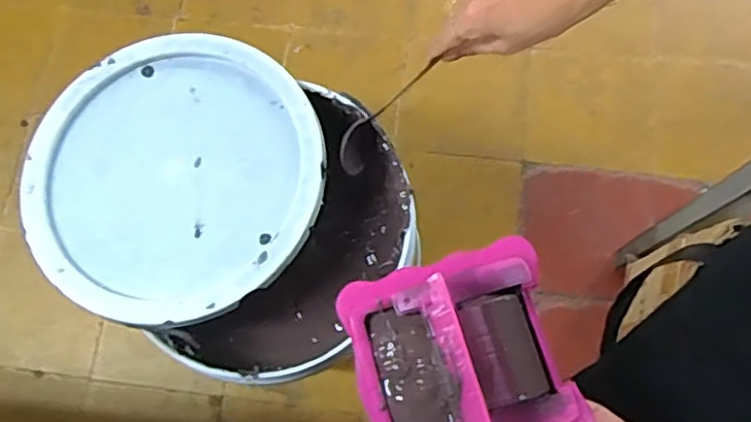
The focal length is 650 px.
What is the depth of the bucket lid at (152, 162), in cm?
65.7
